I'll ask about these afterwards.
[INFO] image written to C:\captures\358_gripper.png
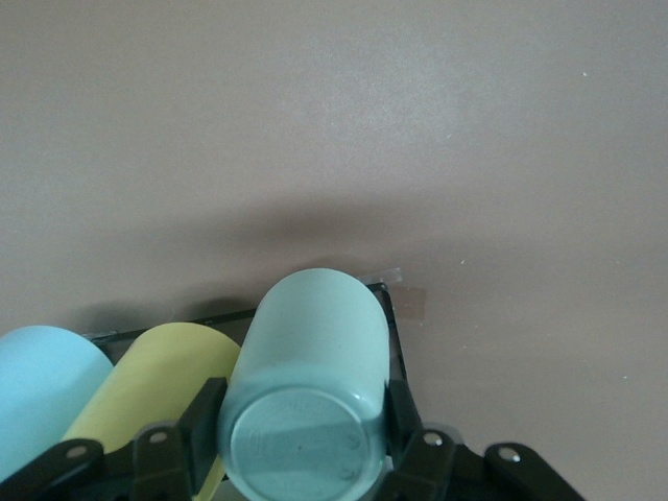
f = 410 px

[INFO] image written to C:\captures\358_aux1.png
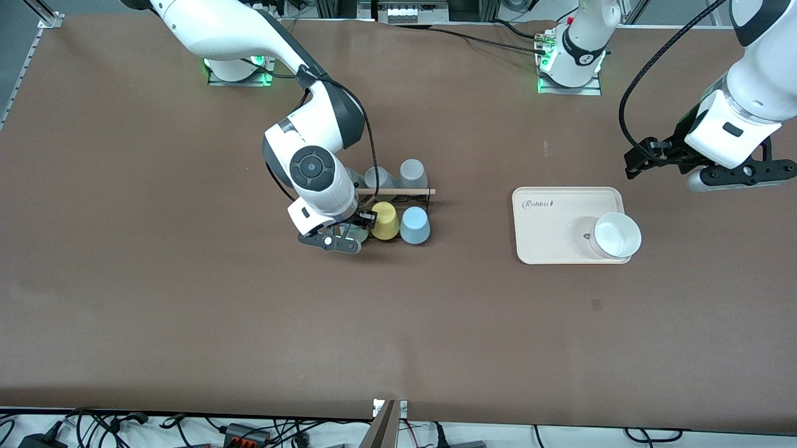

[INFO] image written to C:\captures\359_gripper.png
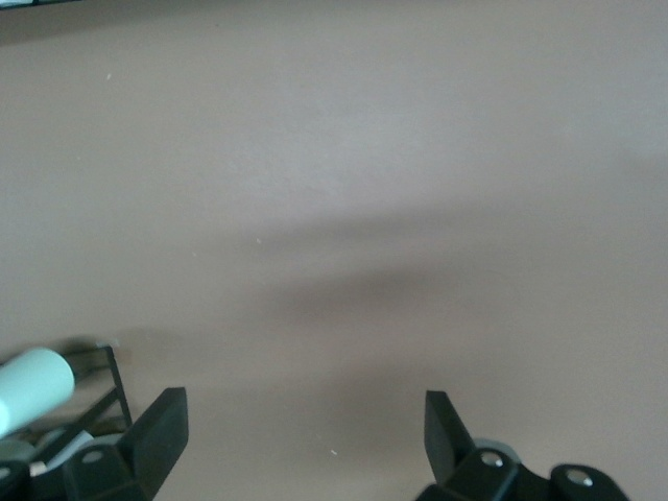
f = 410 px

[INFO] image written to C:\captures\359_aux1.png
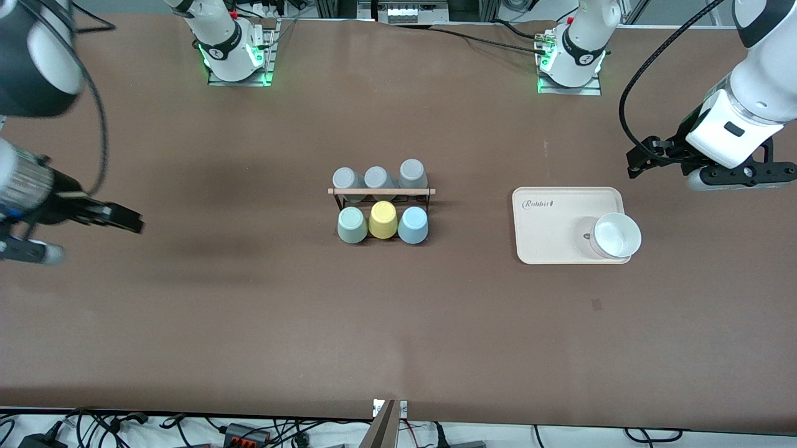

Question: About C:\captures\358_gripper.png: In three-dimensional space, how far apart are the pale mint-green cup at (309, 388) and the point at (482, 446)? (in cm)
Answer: 24.2 cm

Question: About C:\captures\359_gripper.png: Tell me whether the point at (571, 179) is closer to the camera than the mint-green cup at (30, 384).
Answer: no

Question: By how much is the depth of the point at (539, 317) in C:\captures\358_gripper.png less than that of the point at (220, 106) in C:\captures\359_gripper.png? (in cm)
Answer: 22.6 cm

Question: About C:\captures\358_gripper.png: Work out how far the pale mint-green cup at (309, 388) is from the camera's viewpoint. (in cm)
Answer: 12.5 cm

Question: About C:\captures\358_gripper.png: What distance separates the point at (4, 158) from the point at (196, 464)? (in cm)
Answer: 26.1 cm

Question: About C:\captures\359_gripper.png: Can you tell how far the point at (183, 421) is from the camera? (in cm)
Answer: 14.7 cm

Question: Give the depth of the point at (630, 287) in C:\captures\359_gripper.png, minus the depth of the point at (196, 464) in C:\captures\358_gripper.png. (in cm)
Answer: 42.7 cm

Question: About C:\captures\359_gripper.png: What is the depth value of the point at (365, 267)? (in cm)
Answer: 54.4 cm

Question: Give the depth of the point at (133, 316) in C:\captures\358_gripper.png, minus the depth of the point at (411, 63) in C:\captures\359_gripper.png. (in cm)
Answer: -21.1 cm

